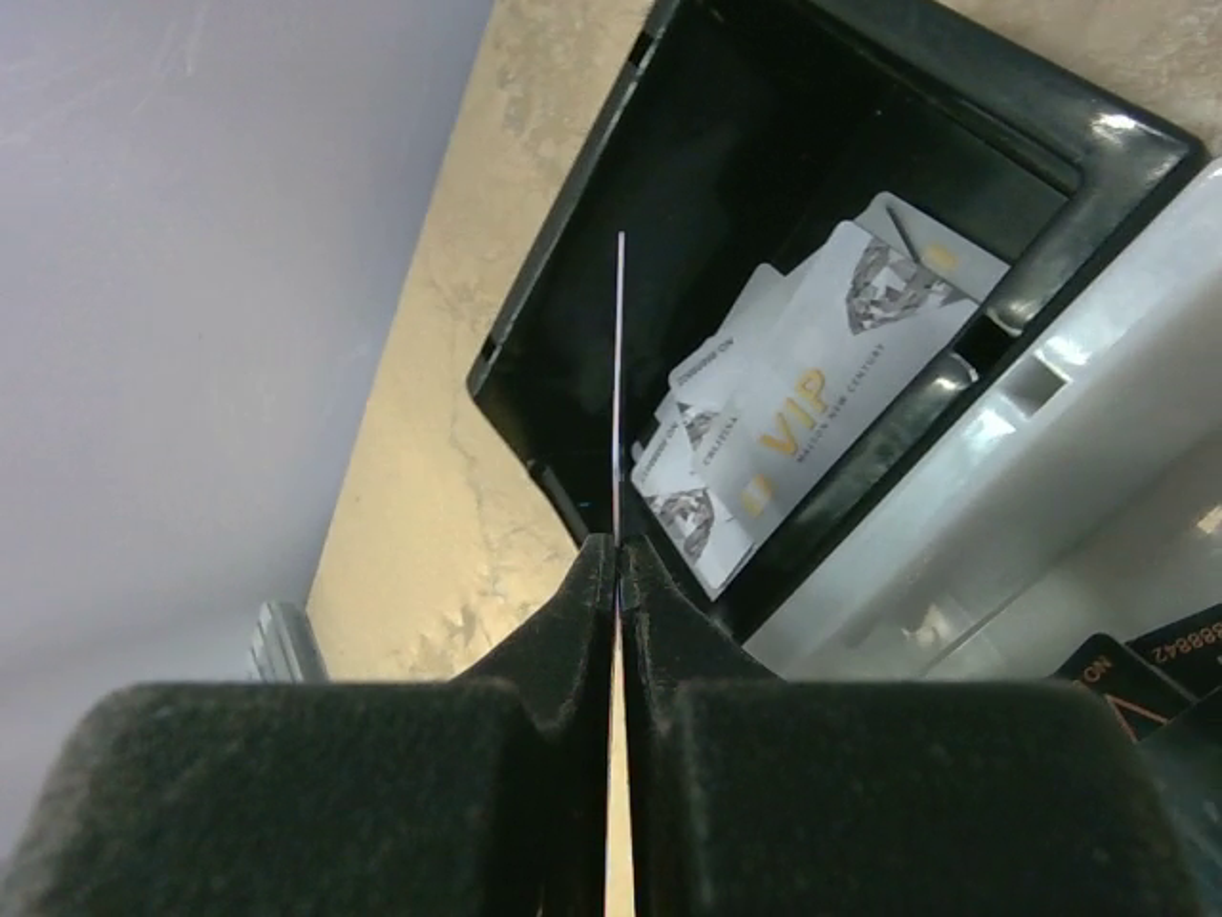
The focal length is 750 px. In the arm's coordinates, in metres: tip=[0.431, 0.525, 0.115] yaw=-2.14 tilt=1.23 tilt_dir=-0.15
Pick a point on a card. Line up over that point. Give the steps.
Card: pixel (1142, 698)
Where the gripper would land: (869, 555)
Offset right in the picture ≈ 0.067 m
Offset up in the picture ≈ -0.030 m
Picture right, in the arm's axes = (cos(yaw), sin(yaw)) = (cos(-2.14), sin(-2.14)) = (-0.539, -0.842)
Picture up, in the arm's axes = (-sin(yaw), cos(yaw)) = (0.842, -0.539)
Move = offset right × picture right + offset up × picture up = 0.067 × (-0.539, -0.842) + (-0.030) × (0.842, -0.539) = (-0.061, -0.040) m
New position = tip + move = (0.431, 0.525) + (-0.061, -0.040) = (0.370, 0.485) m
Length of the move = √((-0.061)² + (-0.040)²) = 0.073 m
Lined up to begin with (within 0.02 m)? 0.073 ≥ 0.02, so no
